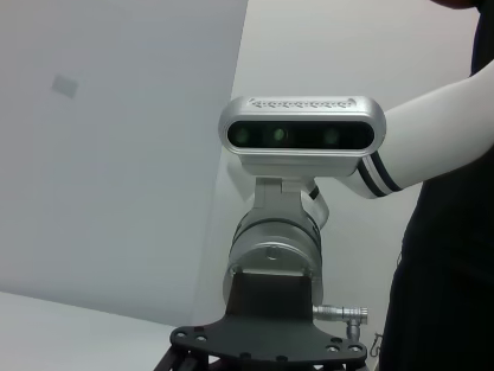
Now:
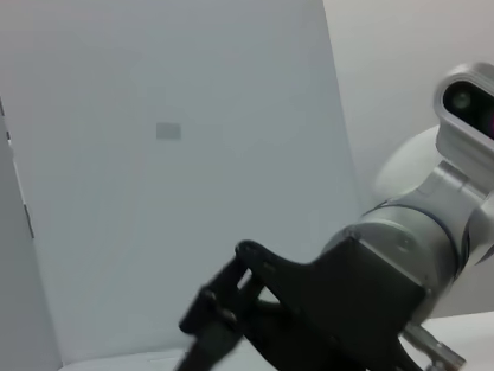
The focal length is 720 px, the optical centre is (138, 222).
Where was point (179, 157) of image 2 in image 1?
[65, 115]
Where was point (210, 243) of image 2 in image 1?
[64, 206]
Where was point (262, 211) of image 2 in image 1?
[122, 194]
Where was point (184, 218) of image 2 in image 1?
[49, 174]
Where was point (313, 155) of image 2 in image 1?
[184, 161]
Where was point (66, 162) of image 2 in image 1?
out of view
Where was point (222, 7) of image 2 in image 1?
out of view
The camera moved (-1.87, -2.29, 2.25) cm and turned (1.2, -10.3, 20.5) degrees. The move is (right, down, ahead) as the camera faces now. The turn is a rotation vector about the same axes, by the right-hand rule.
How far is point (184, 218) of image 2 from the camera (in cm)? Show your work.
Same point in image 1: (49, 174)
Lens distortion: small
With the camera's turn undone = (49, 174) rotated by (-1.2, 10.3, -20.5) degrees = (168, 200)
Parallax in y = 200 − 218 = -18 px
Pixels from centre = 200 − 222 = -22 px
Depth = (focal length × move down − pixels from centre × move ahead) ÷ parallax = (720 × (-2.29) − (-22) × 2.25) ÷ (-18) = (-1648.8 − (-49.5)) ÷ (-18) = -1599.3 ÷ (-18) = 88.8 cm
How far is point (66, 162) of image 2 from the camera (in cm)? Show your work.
Same point in image 1: out of view, so can't triangulate
Estimated depth ≈ 90.8 cm
